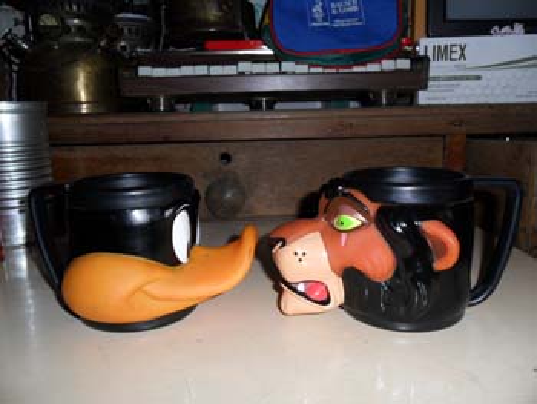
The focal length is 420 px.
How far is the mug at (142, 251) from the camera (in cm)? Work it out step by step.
Endpoints: (34, 236), (257, 236)
True span ≈ 16.5 cm
Span in the image = 257 − 34 = 223 px
Depth = focal length × true span / span in the image = 420 × 16.5 / 223 = 31.1 cm
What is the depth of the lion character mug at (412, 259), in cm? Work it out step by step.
Endpoints: (271, 246), (513, 246)
True span ≈ 17.6 cm
Span in the image = 513 − 271 = 242 px
Depth = focal length × true span / span in the image = 420 × 17.6 / 242 = 30.5 cm
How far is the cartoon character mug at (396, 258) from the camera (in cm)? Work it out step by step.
Endpoints: (271, 249), (512, 249)
True span ≈ 17.5 cm
Span in the image = 512 − 271 = 241 px
Depth = focal length × true span / span in the image = 420 × 17.5 / 241 = 30.5 cm
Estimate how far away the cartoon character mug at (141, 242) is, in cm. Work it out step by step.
Endpoints: (34, 236), (257, 236)
True span ≈ 16.5 cm
Span in the image = 257 − 34 = 223 px
Depth = focal length × true span / span in the image = 420 × 16.5 / 223 = 31.1 cm
